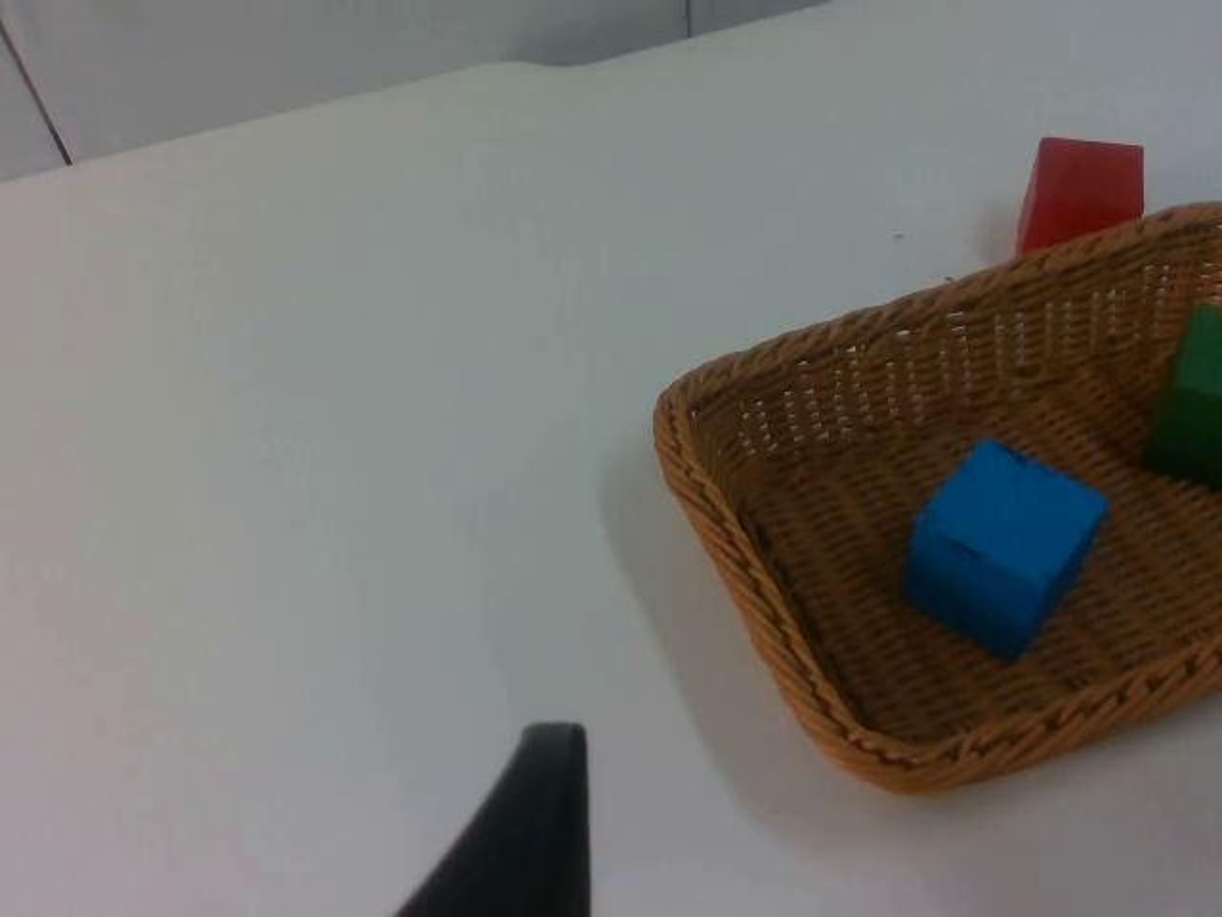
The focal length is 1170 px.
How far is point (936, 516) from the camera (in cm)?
42.0
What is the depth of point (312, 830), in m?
0.422
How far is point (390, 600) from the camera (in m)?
0.485
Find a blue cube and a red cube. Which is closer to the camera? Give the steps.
Blue cube: pixel (1003, 535), depth ≈ 41.2 cm
Red cube: pixel (1083, 190), depth ≈ 55.1 cm
Compare the depths: 41.2 < 55.1
Closer to the camera: blue cube
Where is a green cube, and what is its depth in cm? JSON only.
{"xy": [1186, 434], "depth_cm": 46.7}
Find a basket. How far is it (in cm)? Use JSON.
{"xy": [808, 444], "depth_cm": 49.6}
